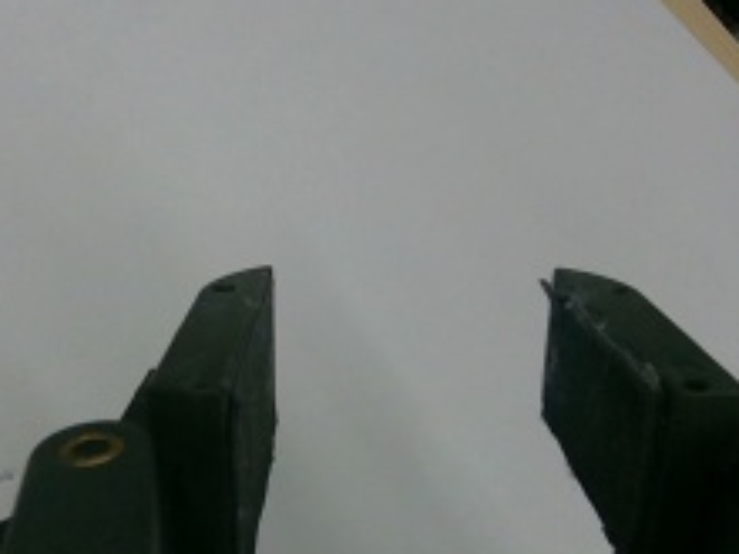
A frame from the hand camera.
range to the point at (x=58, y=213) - 179 millimeters.
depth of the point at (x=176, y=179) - 200 millimeters.
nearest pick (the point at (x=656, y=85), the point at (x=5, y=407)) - The point at (x=5, y=407).
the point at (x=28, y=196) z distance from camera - 178 millimeters.
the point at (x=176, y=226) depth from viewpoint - 193 millimeters.
